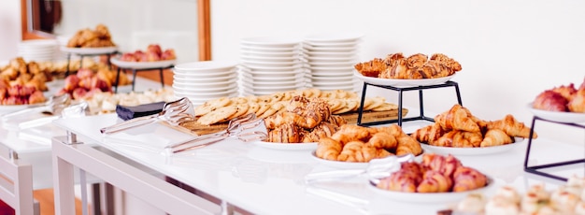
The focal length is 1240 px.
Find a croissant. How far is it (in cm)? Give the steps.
Position in the image: (460, 139)
Edge pixels: (435, 142), (482, 138)
Span in the image = √((482 - 435)² + (142 - 138)²) = 47 px
True span ≈ 11.1 cm
Distance = focal length · true span / span in the image = 1240 · 11.1 / 47 = 292.9 cm
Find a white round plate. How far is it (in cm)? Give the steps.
Position in the image: (429, 194)
Edge pixels: (368, 188), (493, 186)
Span in the image = √((493 - 368)² + (188 - 186)²) = 125 px
True span ≈ 24.8 cm
Distance = focal length · true span / span in the image = 1240 · 24.8 / 125 = 246.0 cm
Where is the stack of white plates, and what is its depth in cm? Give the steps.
Position in the image: (271, 65)
Edge pixels: (240, 66), (304, 64)
Span in the image = √((304 - 240)² + (66 - 64)²) = 64 px
True span ≈ 19.5 cm
Distance = focal length · true span / span in the image = 1240 · 19.5 / 64 = 377.8 cm
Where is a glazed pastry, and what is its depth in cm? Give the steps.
Position in the image: (511, 127)
Edge pixels: (489, 121), (537, 136)
Span in the image = √((537 - 489)² + (136 - 121)²) = 50 px
True span ≈ 11.8 cm
Distance = focal length · true span / span in the image = 1240 · 11.8 / 50 = 292.6 cm
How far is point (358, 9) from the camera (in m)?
3.98
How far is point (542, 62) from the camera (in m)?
3.30
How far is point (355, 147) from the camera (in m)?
2.76
